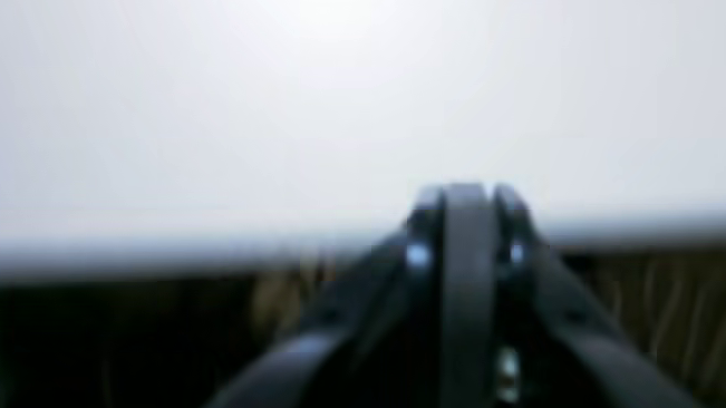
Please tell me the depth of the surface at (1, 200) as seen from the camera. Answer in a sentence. From the viewpoint of this photo, the surface at (1, 200) is 195 mm away.
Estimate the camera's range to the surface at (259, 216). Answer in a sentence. The camera is separated from the surface at (259, 216) by 180 mm.
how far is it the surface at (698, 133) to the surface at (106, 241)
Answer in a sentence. The segment joining the surface at (698, 133) and the surface at (106, 241) has a length of 171 mm.
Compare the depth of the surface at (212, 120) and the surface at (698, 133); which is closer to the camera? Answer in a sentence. Comparing how far the surface at (212, 120) and the surface at (698, 133) are from the camera, the nearer is the surface at (698, 133).
